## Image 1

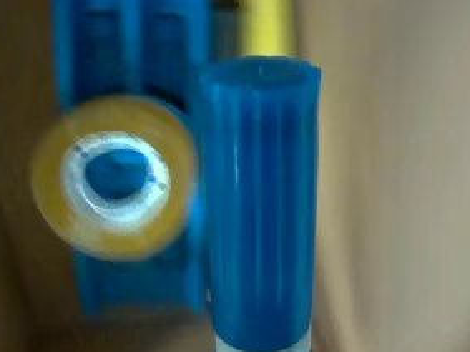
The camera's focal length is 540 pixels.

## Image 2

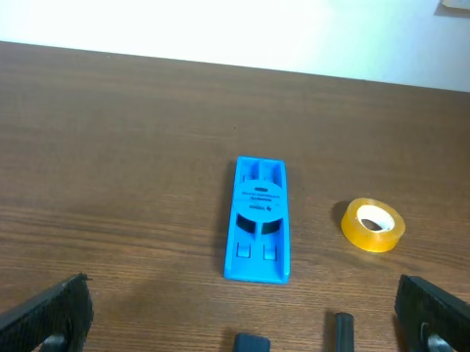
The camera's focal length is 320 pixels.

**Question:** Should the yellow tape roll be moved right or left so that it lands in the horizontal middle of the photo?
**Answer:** left

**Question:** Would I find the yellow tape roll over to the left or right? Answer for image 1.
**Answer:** left

